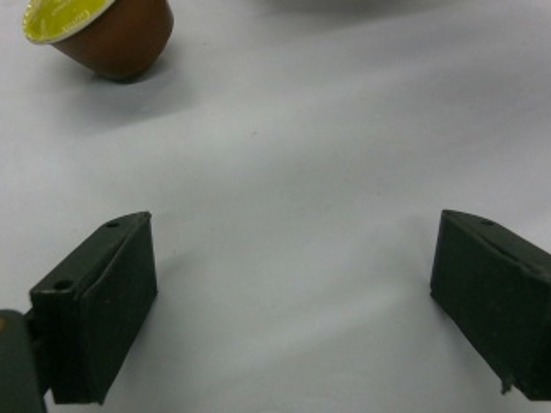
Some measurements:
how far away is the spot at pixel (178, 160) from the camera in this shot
0.126 metres
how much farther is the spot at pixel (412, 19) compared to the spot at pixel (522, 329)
0.107 metres
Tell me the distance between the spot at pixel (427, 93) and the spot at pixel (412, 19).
0.050 metres
